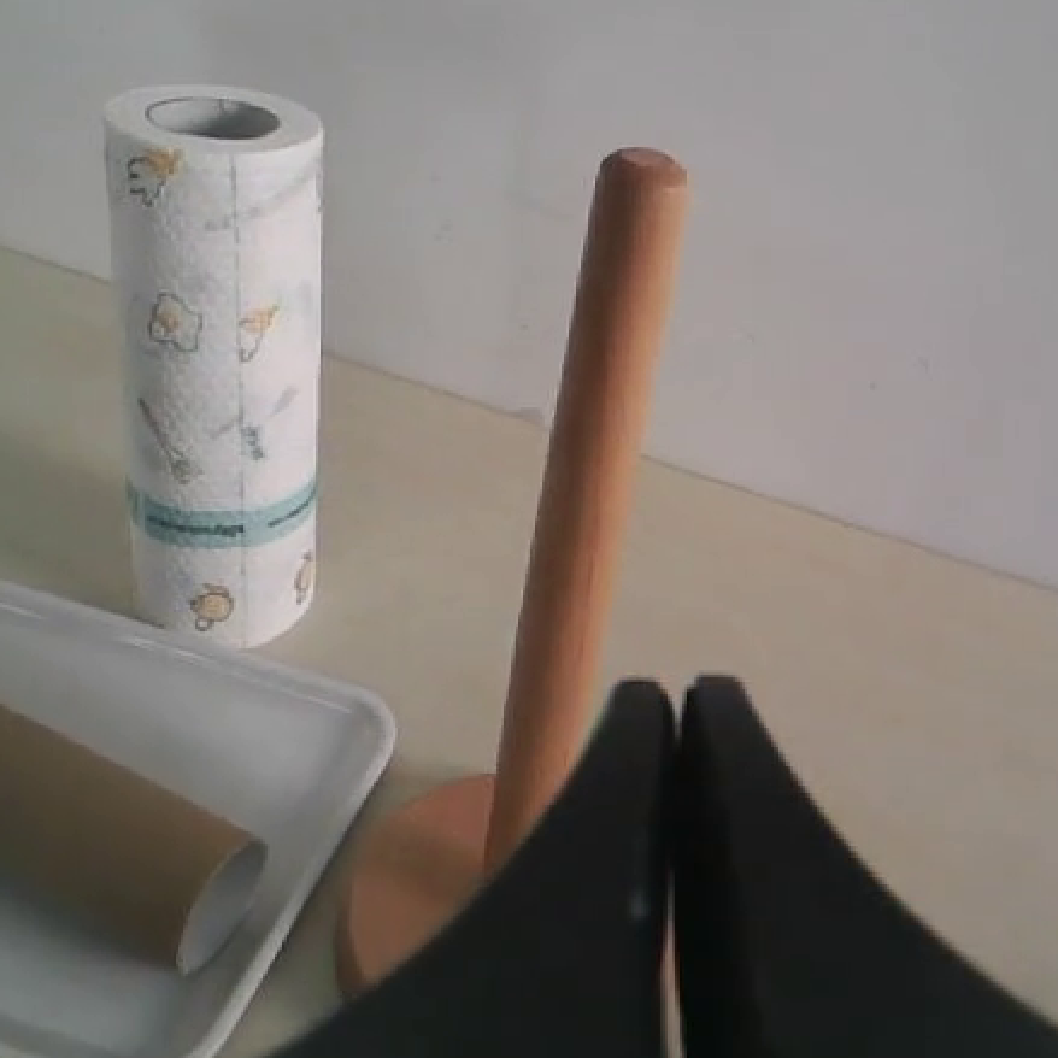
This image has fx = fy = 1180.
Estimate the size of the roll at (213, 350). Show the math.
Actual span ≈ 25.1 cm
Edges: (213, 87), (213, 639)
Apparent span = 639 − 87 = 552 px
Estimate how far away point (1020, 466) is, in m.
0.701
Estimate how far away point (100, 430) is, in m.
0.700
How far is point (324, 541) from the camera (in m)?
0.652
